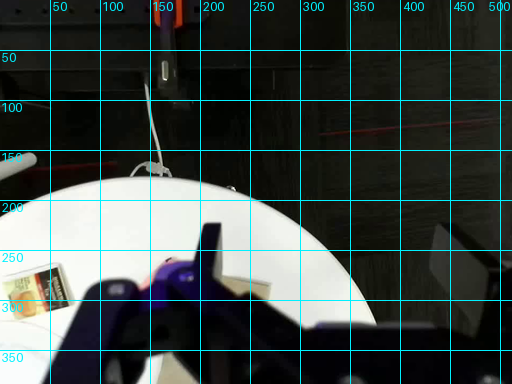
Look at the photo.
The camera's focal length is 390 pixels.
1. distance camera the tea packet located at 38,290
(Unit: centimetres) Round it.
44 cm
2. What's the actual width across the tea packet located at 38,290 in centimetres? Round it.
6 cm
